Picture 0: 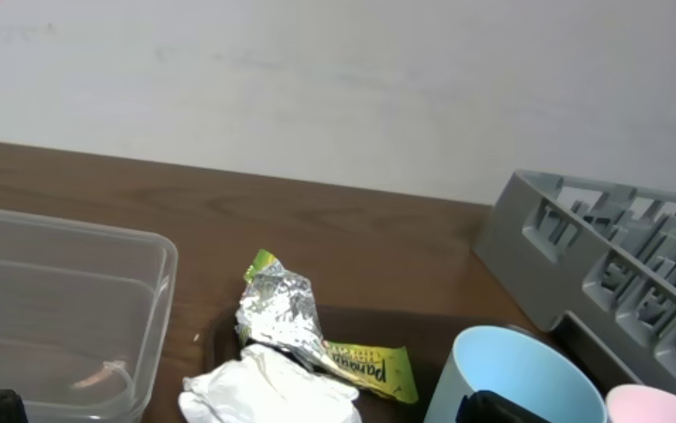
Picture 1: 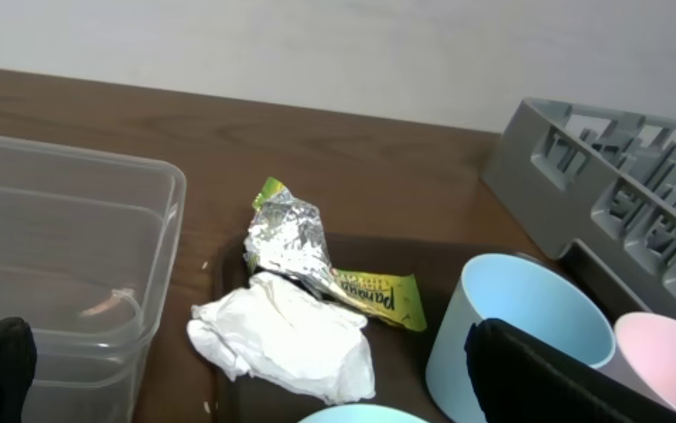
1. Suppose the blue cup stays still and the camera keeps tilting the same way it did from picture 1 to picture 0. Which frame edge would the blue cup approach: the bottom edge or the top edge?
the bottom edge
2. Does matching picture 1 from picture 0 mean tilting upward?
no
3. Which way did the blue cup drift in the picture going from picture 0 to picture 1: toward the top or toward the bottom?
toward the top
